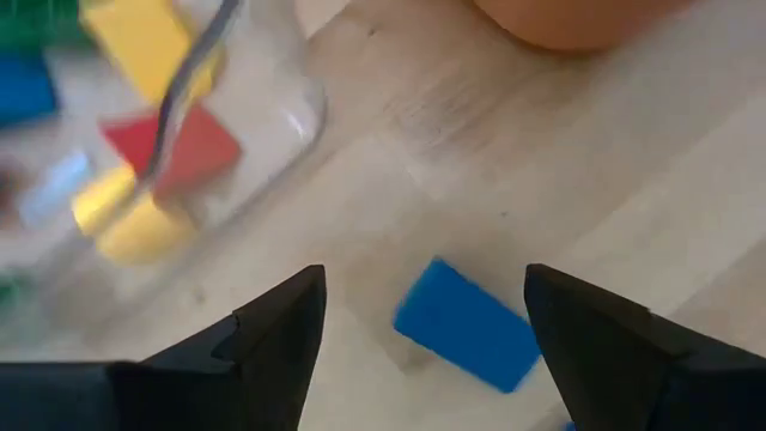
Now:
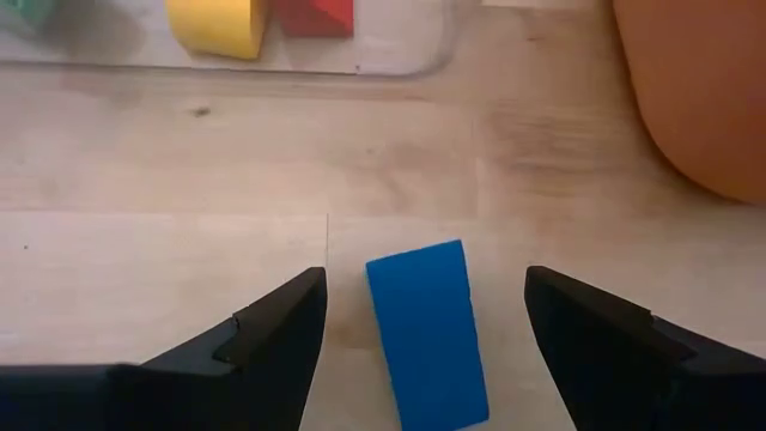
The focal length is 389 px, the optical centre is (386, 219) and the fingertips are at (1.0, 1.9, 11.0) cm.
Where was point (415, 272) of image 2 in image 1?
[429, 296]
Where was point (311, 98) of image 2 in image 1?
[259, 219]
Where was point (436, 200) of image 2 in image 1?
[402, 220]
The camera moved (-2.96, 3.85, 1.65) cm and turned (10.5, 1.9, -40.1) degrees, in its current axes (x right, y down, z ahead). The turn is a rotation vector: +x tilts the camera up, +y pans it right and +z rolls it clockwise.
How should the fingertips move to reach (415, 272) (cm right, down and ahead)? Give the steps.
In image 1: (429, 296)
Lens distortion: small
Corrected for the turn = (429, 296) rotated by (-10.5, -1.9, 40.1) degrees = (331, 374)
Disparity in y = 374 − 272 = 102 px
Pixels from centre = 374 − 219 = 155 px
Depth = (focal length × move down − pixels from centre × move ahead) ÷ disparity = (389 × 3.85 − 155 × 1.65) ÷ 102 = (1497.65 − 255.75) ÷ 102 = 1241.9 ÷ 102 = 12.2 cm
Right of the camera = (x − centre x) × depth ÷ focal length = (415 − 386) × 12.2 ÷ 389 = 0.9 cm
Down from the camera = (y − centre y) × depth ÷ focal length = (272 − 219) × 12.2 ÷ 389 = 1.7 cm
Offset = (right, down, depth) − fingertips = (0.9, 1.7, 12.2) − (1.0, 1.9, 11.0) = (-0.1, -0.2, 1.2) cm
Is that point where the fingertips would close? maybe
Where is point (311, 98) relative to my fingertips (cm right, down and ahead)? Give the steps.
In image 1: (259, 219)
Lens distortion: small
Corrected for the turn = (259, 219) rotated by (-10.5, -1.9, 40.1) degrees = (252, 198)
Disparity in y = 198 − 98 = 100 px
Pixels from centre = 198 − 219 = -21 px
Depth = (focal length × move down − pixels from centre × move ahead) ÷ disparity = (389 × 3.85 − (-21) × 1.65) ÷ 100 = (1497.65 − (-34.65)) ÷ 100 = 1532.3 ÷ 100 = 15.3 cm
Right of the camera = (x − centre x) × depth ÷ focal length = (311 − 386) × 15.3 ÷ 389 = -2.9 cm
Down from the camera = (y − centre y) × depth ÷ focal length = (98 − 219) × 15.3 ÷ 389 = -4.8 cm
Offset = (right, down, depth) − fingertips = (-2.9, -4.8, 15.3) − (1.0, 1.9, 11.0) = (-3.9, -6.7, 4.3) cm
Is that point where the fingertips would close? no
